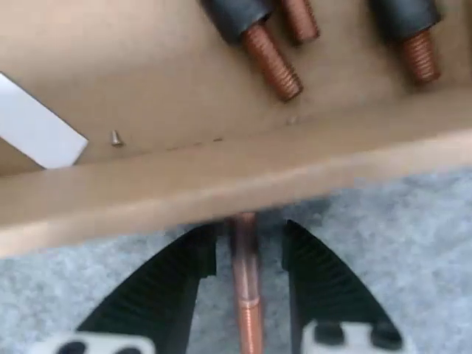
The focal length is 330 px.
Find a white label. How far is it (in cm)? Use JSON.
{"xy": [37, 125], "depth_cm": 11.2}
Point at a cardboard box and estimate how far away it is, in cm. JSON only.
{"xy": [222, 185], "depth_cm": 5.3}
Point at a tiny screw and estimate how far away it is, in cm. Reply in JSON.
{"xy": [115, 137], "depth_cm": 11.4}
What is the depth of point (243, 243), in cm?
11.7
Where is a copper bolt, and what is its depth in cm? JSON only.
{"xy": [245, 296], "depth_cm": 12.0}
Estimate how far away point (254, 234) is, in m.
0.119
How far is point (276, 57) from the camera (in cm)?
10.2
